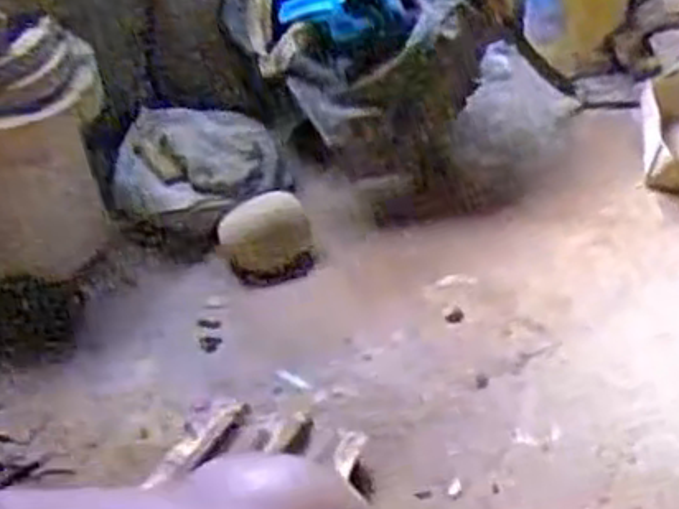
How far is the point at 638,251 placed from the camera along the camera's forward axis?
1347 millimetres

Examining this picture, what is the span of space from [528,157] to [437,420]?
1.728 feet

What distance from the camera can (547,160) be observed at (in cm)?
156.1

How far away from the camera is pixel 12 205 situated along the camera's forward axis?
4.029 ft

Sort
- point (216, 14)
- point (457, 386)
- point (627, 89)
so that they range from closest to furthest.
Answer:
point (457, 386)
point (216, 14)
point (627, 89)

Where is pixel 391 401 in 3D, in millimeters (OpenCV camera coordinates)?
(56, 157, 1192)

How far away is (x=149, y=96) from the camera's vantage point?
4.813ft

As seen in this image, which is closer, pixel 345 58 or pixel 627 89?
pixel 345 58

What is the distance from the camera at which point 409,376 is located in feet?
3.980

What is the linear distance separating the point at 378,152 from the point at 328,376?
0.321 metres

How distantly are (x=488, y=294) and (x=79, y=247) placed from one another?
0.472 metres

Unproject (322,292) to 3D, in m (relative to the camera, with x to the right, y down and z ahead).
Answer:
(-0.020, 0.045, 1.322)

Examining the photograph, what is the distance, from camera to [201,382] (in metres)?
1.209

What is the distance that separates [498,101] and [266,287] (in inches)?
20.42

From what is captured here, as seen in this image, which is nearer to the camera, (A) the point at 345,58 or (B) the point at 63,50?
(B) the point at 63,50

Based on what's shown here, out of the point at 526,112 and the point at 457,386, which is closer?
the point at 457,386

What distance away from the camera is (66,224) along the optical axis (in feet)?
4.218

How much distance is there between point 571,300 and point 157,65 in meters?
0.604

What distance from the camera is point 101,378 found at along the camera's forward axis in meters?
1.207

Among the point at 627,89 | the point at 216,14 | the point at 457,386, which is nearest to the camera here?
the point at 457,386

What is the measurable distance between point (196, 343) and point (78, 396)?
0.140 meters

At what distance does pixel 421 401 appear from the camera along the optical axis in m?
1.191

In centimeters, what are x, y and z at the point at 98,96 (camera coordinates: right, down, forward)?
(-27.0, -17.7, 128.8)
